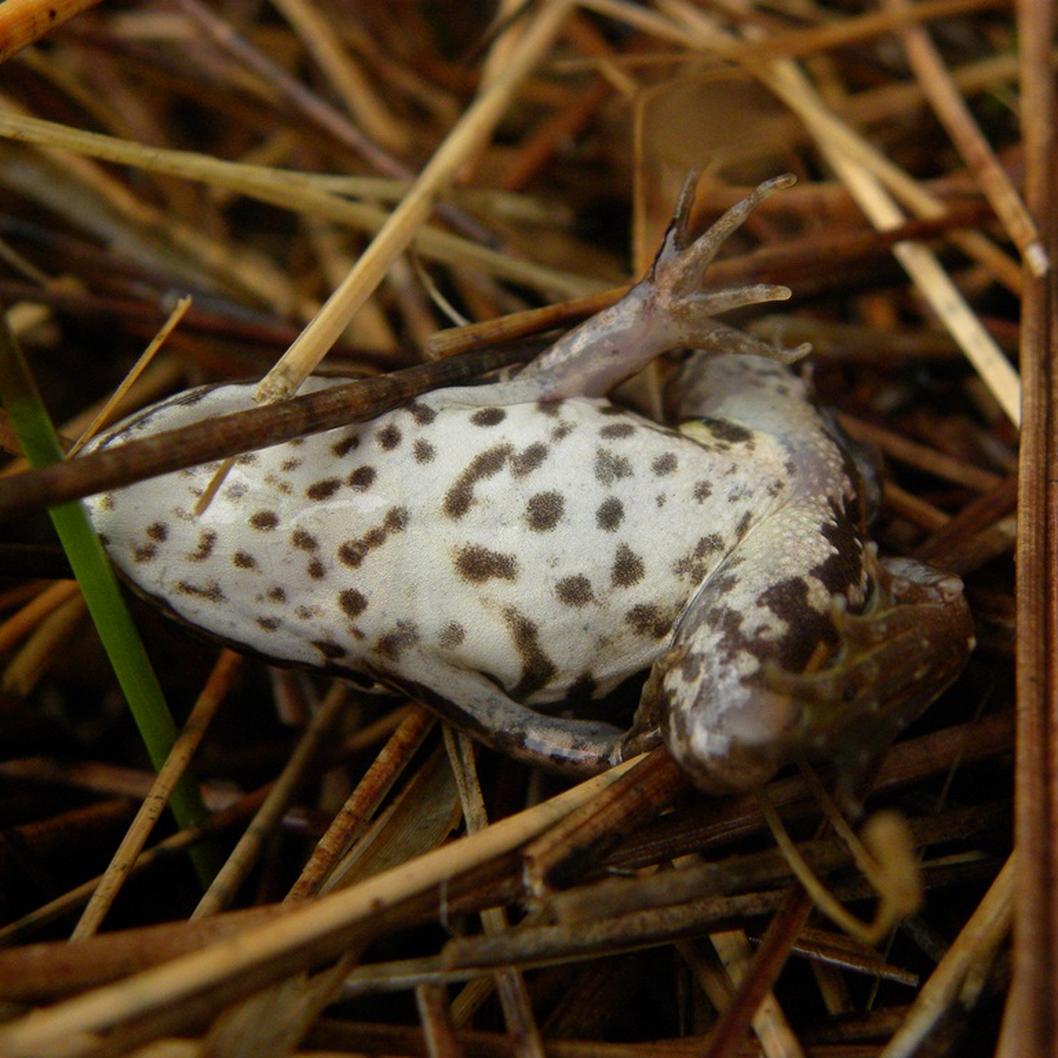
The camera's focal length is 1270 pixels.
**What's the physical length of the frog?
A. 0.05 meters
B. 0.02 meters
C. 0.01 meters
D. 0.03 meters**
D

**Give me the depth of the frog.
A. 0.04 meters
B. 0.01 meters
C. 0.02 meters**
A

